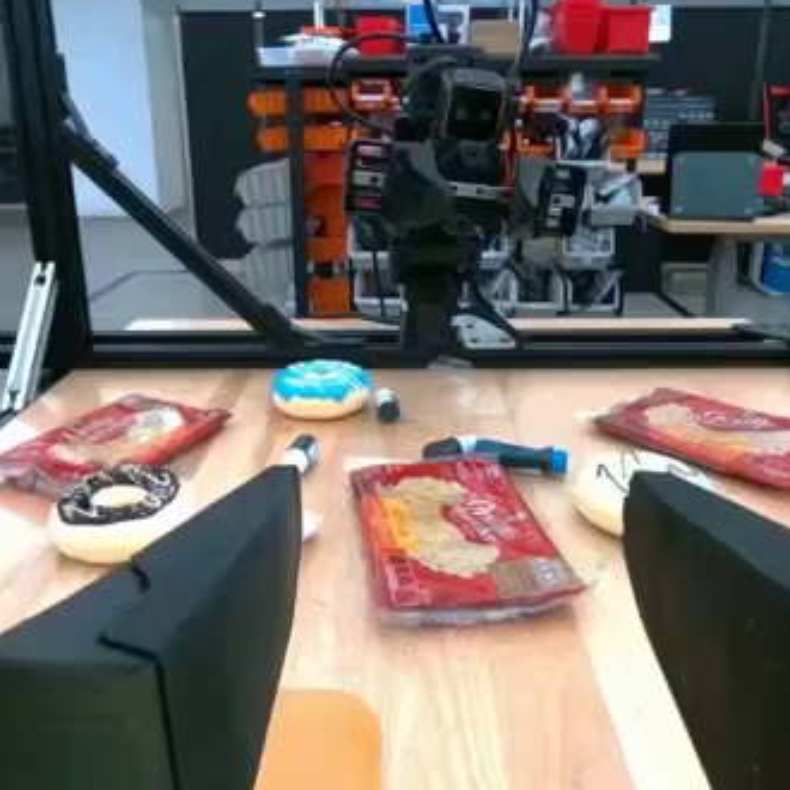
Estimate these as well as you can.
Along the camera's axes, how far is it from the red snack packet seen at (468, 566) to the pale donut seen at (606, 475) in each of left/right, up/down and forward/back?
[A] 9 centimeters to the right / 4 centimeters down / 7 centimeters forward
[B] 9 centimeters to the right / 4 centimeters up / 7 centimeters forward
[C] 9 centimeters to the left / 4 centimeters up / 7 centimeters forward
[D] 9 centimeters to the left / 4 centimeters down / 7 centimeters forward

[B] 9 centimeters to the right / 4 centimeters up / 7 centimeters forward

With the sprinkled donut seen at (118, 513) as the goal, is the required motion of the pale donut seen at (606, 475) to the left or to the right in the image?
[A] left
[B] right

[A] left

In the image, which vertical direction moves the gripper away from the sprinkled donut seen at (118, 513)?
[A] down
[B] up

[B] up

